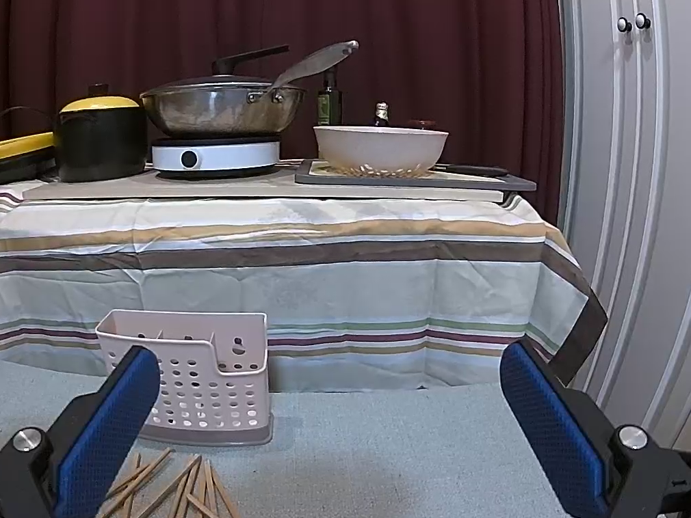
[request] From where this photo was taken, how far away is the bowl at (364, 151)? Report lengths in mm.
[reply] 642 mm
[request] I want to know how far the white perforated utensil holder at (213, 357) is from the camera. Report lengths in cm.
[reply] 39.5 cm
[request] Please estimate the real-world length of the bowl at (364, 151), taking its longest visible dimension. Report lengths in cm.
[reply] 20.7 cm
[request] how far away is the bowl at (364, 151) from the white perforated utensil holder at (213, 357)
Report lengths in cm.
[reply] 39.3 cm
